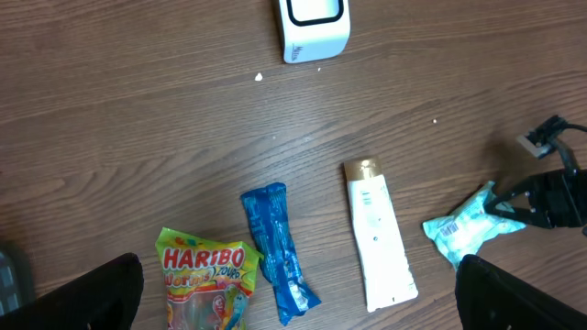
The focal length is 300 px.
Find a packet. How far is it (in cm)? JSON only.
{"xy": [208, 267], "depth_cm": 36.3}
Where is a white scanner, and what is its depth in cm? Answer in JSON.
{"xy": [315, 24], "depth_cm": 37.5}
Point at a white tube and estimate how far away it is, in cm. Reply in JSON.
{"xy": [390, 285], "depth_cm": 41.3}
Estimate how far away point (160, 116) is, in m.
0.404
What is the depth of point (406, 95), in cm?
45.5
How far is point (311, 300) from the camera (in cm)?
38.9
